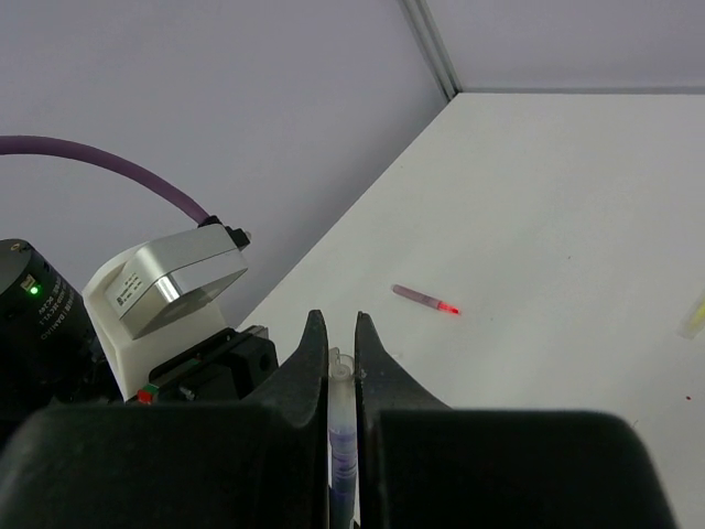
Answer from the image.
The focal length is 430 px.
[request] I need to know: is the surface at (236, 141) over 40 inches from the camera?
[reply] Nope
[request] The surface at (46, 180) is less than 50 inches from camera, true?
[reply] Yep
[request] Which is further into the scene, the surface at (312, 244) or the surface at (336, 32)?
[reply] surface at (312, 244)
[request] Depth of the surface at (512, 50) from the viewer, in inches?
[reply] 26.8
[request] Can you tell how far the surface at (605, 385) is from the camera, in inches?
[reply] 14.3
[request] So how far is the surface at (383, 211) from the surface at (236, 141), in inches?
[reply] 10.0
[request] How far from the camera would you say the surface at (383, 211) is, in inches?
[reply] 27.2
